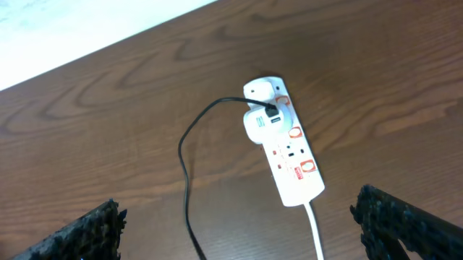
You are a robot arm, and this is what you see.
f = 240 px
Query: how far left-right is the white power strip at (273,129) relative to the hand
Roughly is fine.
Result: 6 centimeters to the right
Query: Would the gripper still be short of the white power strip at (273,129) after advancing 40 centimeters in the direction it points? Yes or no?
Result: No
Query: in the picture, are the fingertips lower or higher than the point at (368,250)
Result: Higher
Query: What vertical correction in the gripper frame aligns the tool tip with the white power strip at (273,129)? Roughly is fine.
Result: 7 centimeters down
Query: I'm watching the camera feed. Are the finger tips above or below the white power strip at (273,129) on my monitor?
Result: Below
